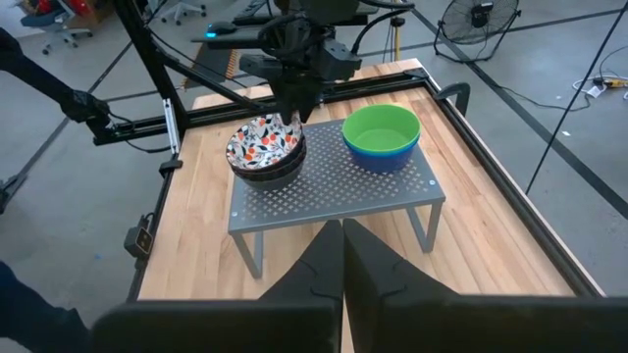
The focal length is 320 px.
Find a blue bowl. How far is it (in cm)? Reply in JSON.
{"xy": [385, 162], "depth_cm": 47.0}
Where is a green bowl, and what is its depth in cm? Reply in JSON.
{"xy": [383, 126], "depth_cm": 52.5}
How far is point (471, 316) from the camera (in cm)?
3.7
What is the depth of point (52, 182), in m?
2.20
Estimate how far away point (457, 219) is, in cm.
60.4
